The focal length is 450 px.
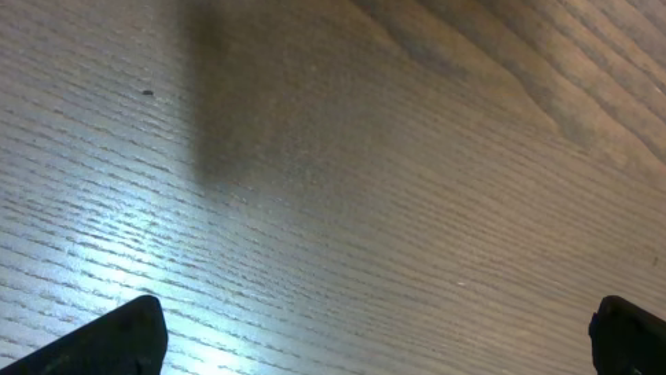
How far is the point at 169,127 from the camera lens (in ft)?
0.557

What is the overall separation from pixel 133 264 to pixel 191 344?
0.041 m

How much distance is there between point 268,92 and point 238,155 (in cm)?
2.7

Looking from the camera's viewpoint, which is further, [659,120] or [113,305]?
[659,120]

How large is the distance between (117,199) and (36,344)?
6.3 cm

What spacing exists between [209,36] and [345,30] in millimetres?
51

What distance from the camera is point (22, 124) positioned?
0.161 meters

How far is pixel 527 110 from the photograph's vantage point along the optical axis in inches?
7.70

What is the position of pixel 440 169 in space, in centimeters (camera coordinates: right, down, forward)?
(4.8, -0.8, 19.4)

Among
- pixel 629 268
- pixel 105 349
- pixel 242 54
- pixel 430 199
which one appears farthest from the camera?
pixel 629 268

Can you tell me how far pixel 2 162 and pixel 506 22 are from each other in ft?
0.656

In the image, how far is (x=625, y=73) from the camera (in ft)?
0.660

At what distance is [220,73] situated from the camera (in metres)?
0.169

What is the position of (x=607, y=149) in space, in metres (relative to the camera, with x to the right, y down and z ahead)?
(0.137, -0.019, 0.209)

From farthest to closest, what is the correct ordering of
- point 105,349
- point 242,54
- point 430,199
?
point 430,199
point 242,54
point 105,349

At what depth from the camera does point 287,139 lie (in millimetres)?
179

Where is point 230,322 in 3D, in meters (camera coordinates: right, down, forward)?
(-0.042, 0.055, 0.192)

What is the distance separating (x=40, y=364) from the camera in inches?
2.83

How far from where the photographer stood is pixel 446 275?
0.207 m

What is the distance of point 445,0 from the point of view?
17.7cm

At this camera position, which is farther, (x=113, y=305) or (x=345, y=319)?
(x=345, y=319)

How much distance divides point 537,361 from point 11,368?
231 mm

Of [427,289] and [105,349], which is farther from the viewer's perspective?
[427,289]
